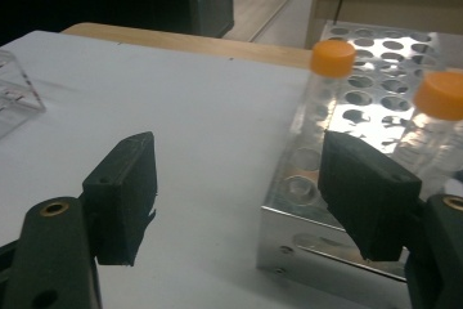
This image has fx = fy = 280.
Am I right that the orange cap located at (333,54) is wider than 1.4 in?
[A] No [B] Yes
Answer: A
